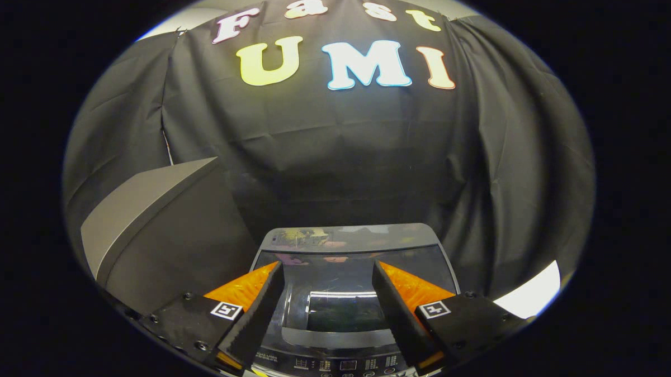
[INFO] the top-loading washing machine at x=354, y=238 z-depth: 14 inches
[INFO] the black cloth wall at x=360, y=153 depth estimate: 31 inches
[INFO] Distance (the top-loading washing machine at x=354, y=238, the black cloth wall at x=360, y=153): 20 inches
[INFO] the spot at pixel x=270, y=95 camera range: 27 inches
[INFO] depth at the spot at pixel x=381, y=190: 34 inches
[INFO] line length the spot at pixel x=270, y=95 to the spot at pixel x=381, y=190: 29 inches
[INFO] shallower of the spot at pixel x=415, y=281 and the spot at pixel x=208, y=84: the spot at pixel x=415, y=281
